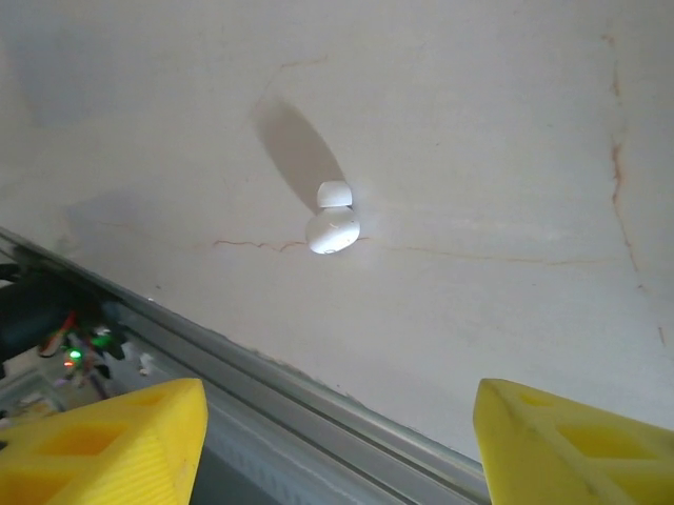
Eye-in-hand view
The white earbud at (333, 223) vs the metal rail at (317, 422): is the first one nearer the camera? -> Yes
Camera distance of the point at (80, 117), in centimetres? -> 24.5 centimetres
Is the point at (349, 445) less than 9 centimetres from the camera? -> No
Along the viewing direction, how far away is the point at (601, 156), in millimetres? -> 96 millimetres
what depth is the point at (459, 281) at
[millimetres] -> 132 millimetres
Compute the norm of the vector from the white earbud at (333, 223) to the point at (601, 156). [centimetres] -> 7.8 centimetres
